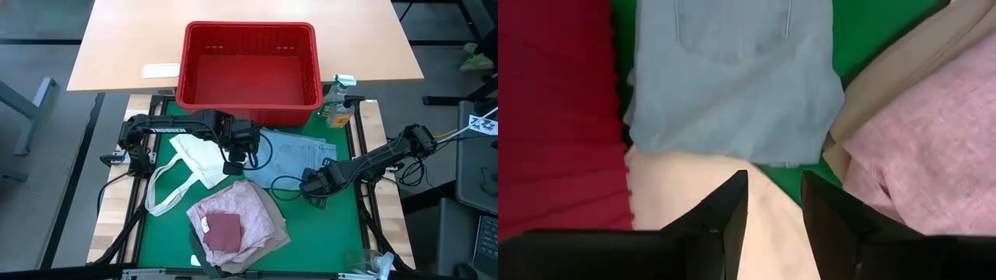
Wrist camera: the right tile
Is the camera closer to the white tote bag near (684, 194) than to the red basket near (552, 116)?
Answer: No.
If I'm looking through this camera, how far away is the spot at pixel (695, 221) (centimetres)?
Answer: About 6.5 cm.
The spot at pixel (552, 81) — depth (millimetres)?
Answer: About 224 mm.
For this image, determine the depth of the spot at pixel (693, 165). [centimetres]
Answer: About 34.1 cm.
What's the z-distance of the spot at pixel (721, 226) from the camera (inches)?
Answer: About 2.4 in.
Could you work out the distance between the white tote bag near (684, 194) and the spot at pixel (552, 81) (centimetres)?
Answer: About 19.3 cm.
